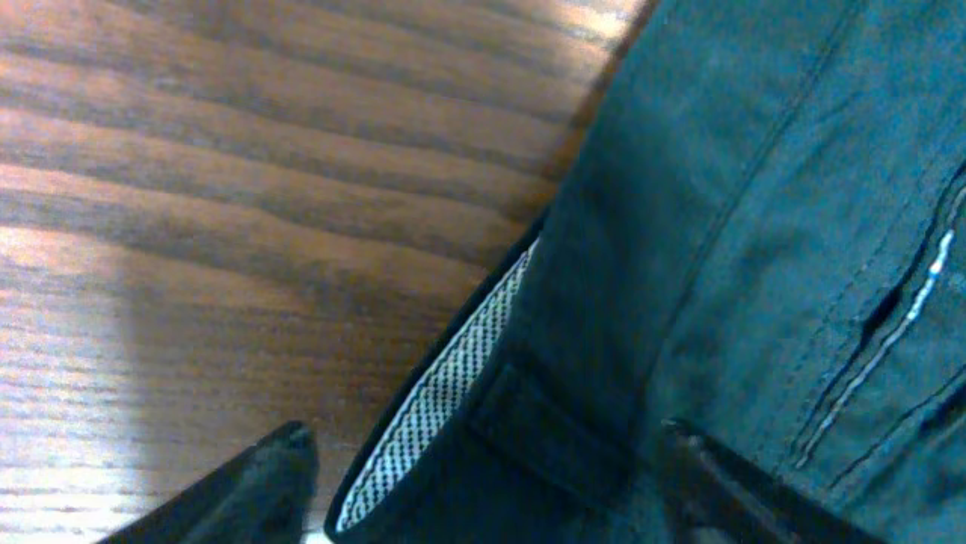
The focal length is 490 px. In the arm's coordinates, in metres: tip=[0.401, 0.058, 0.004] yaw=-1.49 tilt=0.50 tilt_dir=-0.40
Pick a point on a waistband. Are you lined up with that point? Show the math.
Waistband: at (438, 408)
Where the gripper would land: (472, 432)
Error right in the picture ≈ -0.007 m
Error up in the picture ≈ 0.006 m
Picture right, in the arm's axes = (cos(yaw), sin(yaw)) = (cos(-1.49), sin(-1.49)) = (0.081, -0.997)
Picture up, in the arm's axes = (-sin(yaw), cos(yaw)) = (0.997, 0.081)
Move = error right * picture right + error up * picture up = -0.007 * (0.081, -0.997) + 0.006 * (0.997, 0.081) = (0.005, 0.007) m
New position = tip + move = (0.401, 0.058) + (0.005, 0.007) = (0.406, 0.065) m
Distance to move = sqrt(0.005^2 + 0.007^2) = 0.009 m
Lined up (within 0.02 m)? 0.009 < 0.02, so yes
